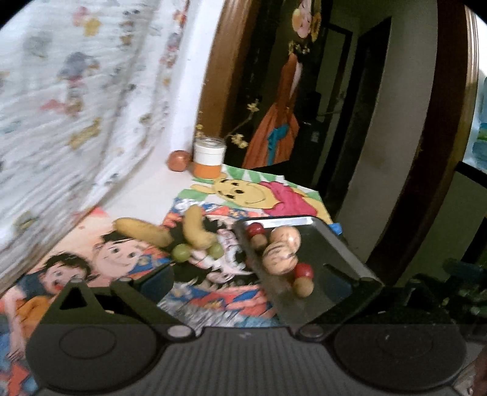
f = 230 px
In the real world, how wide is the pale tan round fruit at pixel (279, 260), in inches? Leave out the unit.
1.9
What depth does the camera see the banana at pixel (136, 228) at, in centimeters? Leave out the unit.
32.4
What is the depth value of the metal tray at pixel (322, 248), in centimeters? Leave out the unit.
42.1
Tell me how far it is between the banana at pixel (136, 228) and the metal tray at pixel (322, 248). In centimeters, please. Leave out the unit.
33.8
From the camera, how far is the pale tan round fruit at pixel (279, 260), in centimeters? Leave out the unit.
31.7
